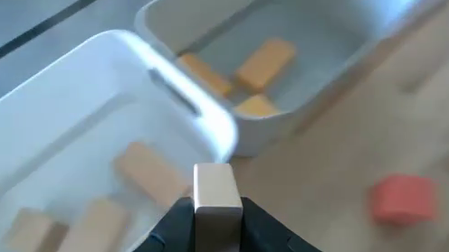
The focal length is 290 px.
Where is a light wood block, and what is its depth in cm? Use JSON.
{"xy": [35, 235], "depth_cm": 21.6}
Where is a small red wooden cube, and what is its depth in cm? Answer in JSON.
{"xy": [404, 201], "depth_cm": 21.0}
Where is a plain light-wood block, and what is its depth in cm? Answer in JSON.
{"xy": [272, 56], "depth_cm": 28.8}
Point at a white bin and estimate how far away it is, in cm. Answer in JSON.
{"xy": [27, 155], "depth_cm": 25.5}
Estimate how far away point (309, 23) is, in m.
0.32
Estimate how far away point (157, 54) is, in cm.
21.3
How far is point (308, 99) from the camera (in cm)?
21.9
